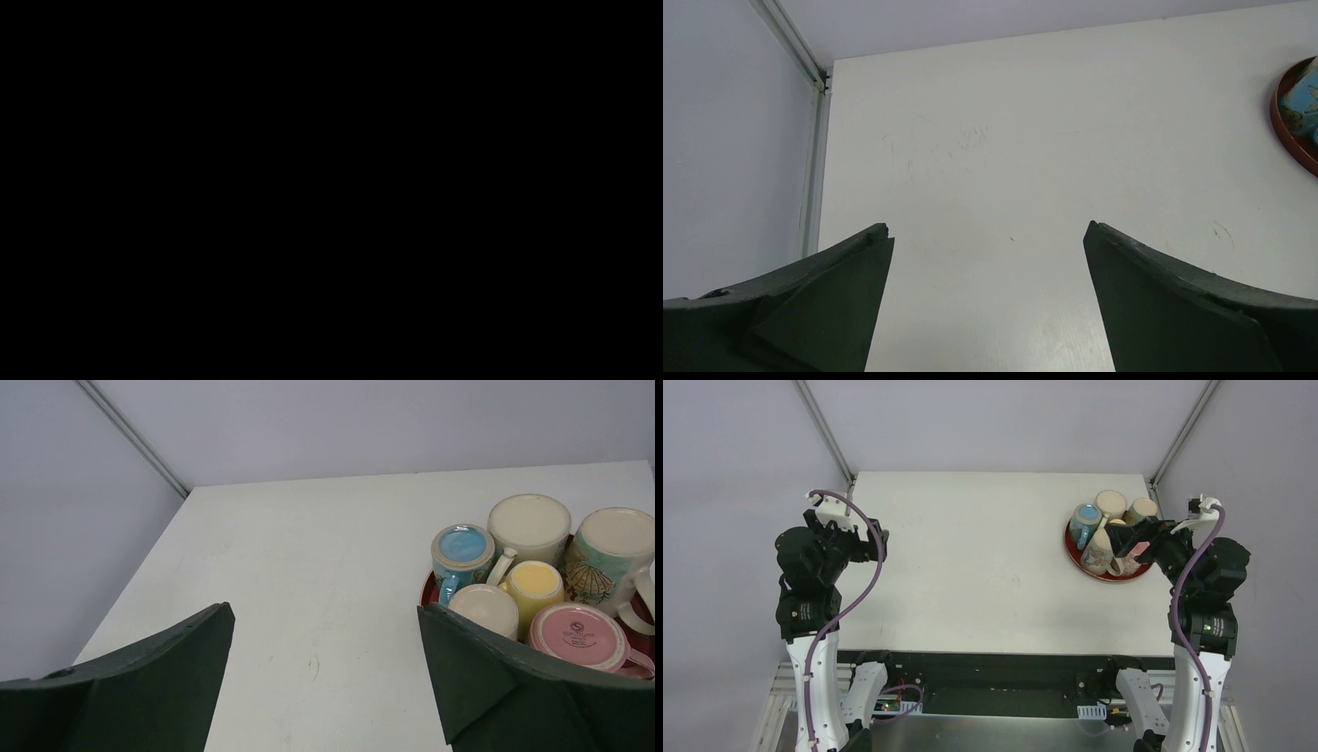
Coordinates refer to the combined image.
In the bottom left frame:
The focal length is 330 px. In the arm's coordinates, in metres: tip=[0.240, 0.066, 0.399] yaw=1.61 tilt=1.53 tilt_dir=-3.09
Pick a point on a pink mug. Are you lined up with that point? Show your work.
Pink mug: pixel (581, 635)
Where the gripper would land if it went straight down: (429, 748)
Gap right in the image ≈ 0.187 m
Gap up in the image ≈ 0.080 m
Image right, in the arm's axes = (cos(yaw), sin(yaw)) = (cos(1.61), sin(1.61)) = (-0.039, 0.999)
Image up, in the arm's axes = (-sin(yaw), cos(yaw)) = (-0.999, -0.039)
Move = gap right * image right + gap up * image up = 0.187 * (-0.039, 0.999) + 0.080 * (-0.999, -0.039) = (-0.087, 0.184) m
New position = tip + move = (0.240, 0.066) + (-0.087, 0.184) = (0.153, 0.250) m
Distance to move = sqrt((-0.087)^2 + 0.184^2) = 0.204 m
Lined up (within 0.02 m)? 0.204 >= 0.02, so no
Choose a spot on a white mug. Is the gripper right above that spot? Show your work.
White mug: pixel (484, 608)
Where the gripper would land if it went straight down: (429, 748)
Gap right in the image ≈ 0.100 m
Gap up in the image ≈ 0.115 m
Image right, in the arm's axes = (cos(yaw), sin(yaw)) = (cos(1.61), sin(1.61)) = (-0.039, 0.999)
Image up, in the arm's axes = (-sin(yaw), cos(yaw)) = (-0.999, -0.039)
Move = gap right * image right + gap up * image up = 0.100 * (-0.039, 0.999) + 0.115 * (-0.999, -0.039) = (-0.119, 0.095) m
New position = tip + move = (0.240, 0.066) + (-0.119, 0.095) = (0.121, 0.161) m
Distance to move = sqrt((-0.119)^2 + 0.095^2) = 0.152 m
Lined up (within 0.02 m)? 0.152 >= 0.02, so no
